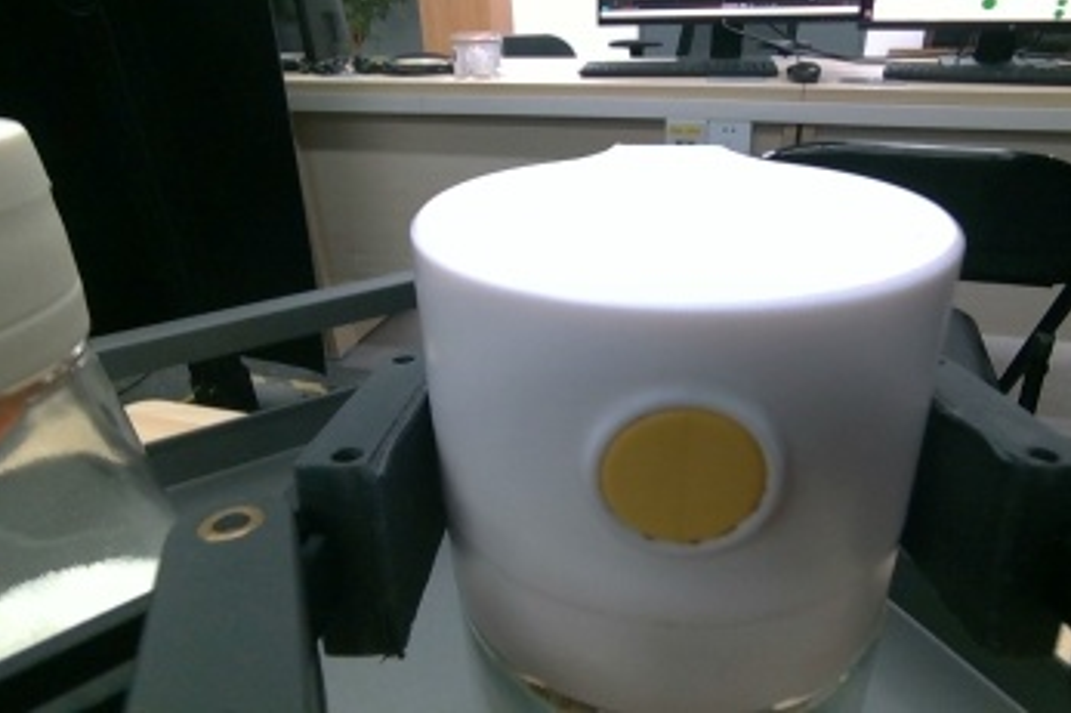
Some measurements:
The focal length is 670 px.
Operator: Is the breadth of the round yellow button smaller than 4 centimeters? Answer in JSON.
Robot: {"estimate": true}
